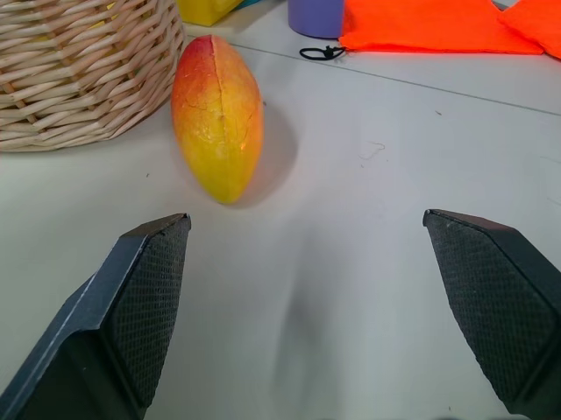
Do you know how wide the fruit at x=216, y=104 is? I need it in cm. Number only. 4.8
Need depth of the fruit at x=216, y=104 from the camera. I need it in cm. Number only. 17.5
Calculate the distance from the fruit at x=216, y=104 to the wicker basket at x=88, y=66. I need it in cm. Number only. 8.0
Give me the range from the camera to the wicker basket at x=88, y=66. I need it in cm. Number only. 19.0
